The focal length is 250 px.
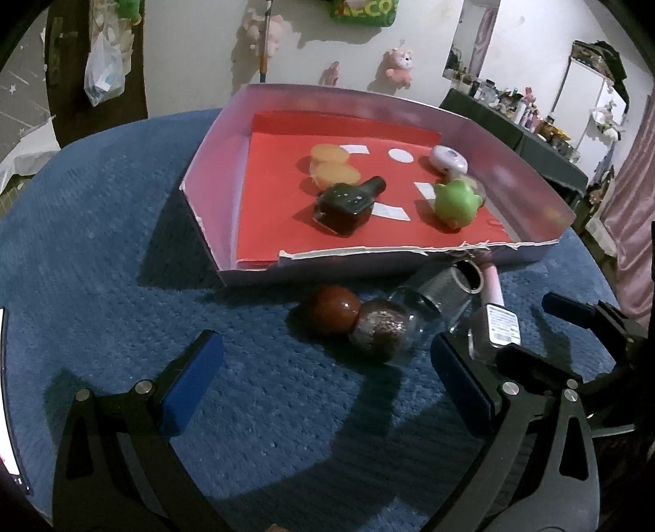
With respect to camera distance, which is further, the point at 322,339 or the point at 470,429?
the point at 322,339

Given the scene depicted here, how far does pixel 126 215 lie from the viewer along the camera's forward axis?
0.532 feet

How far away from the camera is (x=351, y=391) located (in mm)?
113

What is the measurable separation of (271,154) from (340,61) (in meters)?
1.292

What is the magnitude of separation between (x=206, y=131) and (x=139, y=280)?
0.788 ft

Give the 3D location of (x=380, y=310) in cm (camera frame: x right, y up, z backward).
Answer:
(2.6, -2.3, -11.8)

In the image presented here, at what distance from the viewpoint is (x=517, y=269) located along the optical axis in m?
0.189

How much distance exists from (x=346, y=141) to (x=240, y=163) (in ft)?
0.471

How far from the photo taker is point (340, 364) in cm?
12.1

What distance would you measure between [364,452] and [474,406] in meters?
0.060

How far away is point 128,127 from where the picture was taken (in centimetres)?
29.2

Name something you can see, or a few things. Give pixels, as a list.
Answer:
- blue cloth (102,254)

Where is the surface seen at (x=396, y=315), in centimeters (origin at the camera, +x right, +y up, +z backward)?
(3.4, -2.5, -11.6)

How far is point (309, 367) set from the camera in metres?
0.118

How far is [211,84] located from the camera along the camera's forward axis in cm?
105.7

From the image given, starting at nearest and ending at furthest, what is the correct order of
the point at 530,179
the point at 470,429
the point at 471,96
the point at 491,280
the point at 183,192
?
the point at 470,429
the point at 183,192
the point at 491,280
the point at 530,179
the point at 471,96

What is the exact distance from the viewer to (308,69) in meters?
1.080

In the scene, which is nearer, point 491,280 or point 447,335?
point 447,335
